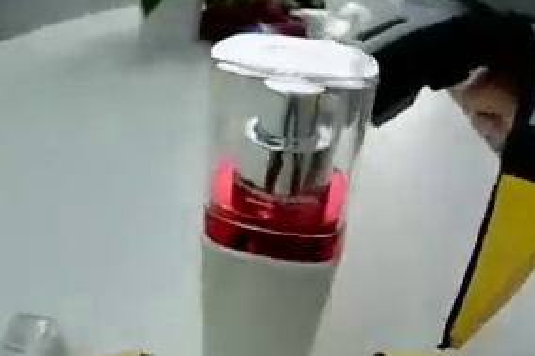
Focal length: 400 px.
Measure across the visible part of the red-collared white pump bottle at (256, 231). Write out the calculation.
True size ≈ 3.5 cm
Edges: (204, 227), (341, 238)
Size in the image = √((341 − 204)² + (238 − 227)²) = 137 px
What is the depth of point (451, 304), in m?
0.244
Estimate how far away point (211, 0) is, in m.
0.858
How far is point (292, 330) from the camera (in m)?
0.113
